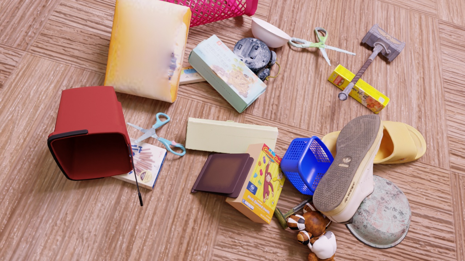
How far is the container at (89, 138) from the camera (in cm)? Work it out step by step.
Edge pixels: (62, 91), (142, 205)
Actual size across the view: about 23.5 cm
Size in pixels = sqrt((142 - 62)^2 + (205 - 91)^2) = 139 px
Focal length: about 330 px
Depth = focal length * actual size / size in pixels = 330 * 23.5 / 139 = 55.8 cm
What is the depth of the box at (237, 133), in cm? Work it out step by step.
Edge pixels: (185, 133), (276, 141)
Actual size across the view: about 19.0 cm
Size in pixels = sqrt((276 - 185)^2 + (141 - 133)^2) = 91 px
Depth = focal length * actual size / size in pixels = 330 * 19.0 / 91 = 68.9 cm
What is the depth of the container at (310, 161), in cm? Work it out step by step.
Edge pixels: (320, 138), (292, 184)
Actual size across the view: about 10.7 cm
Size in pixels = sqrt((320 - 292)^2 + (184 - 138)^2) = 54 px
Depth = focal length * actual size / size in pixels = 330 * 10.7 / 54 = 65.4 cm
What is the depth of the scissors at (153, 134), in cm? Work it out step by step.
Edge pixels: (160, 112), (178, 155)
Actual size across the view: about 9.4 cm
Size in pixels = sqrt((178 - 160)^2 + (155 - 112)^2) = 47 px
Depth = focal length * actual size / size in pixels = 330 * 9.4 / 47 = 66.0 cm
